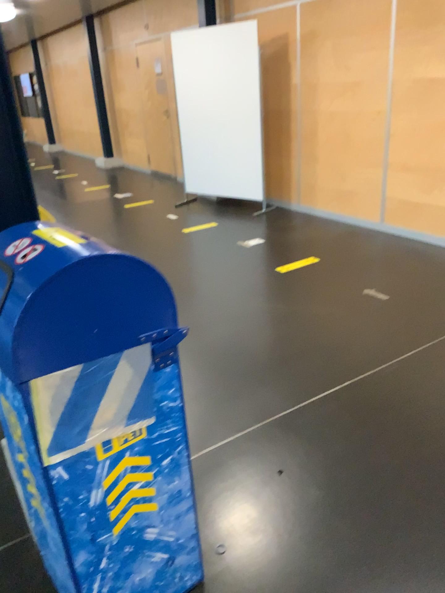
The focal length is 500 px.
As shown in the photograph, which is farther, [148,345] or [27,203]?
[27,203]

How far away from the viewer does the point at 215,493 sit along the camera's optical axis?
183 cm

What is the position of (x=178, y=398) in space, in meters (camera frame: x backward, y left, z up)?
(-1.25, 0.11, -0.27)

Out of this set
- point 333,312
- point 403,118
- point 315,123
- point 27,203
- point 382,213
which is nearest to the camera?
point 27,203

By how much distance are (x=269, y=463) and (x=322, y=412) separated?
423 millimetres

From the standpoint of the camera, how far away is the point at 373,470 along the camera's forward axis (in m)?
1.89

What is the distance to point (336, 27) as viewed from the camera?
4.53 metres

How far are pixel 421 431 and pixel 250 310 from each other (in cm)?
144

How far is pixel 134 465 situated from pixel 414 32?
4044 millimetres

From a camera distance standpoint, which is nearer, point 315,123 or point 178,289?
point 178,289

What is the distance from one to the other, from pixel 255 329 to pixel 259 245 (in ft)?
4.89

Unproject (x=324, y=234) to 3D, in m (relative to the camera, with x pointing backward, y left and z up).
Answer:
(-4.50, -0.94, 0.51)

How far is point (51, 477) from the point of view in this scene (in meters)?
1.10

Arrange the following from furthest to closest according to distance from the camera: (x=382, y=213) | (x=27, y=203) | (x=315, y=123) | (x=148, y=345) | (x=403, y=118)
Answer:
(x=315, y=123), (x=382, y=213), (x=403, y=118), (x=27, y=203), (x=148, y=345)

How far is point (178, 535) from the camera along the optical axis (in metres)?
1.37

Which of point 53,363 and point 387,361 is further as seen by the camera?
point 387,361

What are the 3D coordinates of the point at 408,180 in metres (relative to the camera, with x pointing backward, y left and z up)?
(-4.29, -1.62, 0.95)

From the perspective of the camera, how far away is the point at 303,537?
5.34 feet

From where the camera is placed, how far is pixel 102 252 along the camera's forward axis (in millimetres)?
1060

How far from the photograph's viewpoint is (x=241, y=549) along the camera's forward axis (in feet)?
5.20

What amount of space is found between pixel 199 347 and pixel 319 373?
70cm

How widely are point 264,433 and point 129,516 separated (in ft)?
3.26

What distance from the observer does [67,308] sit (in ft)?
3.24
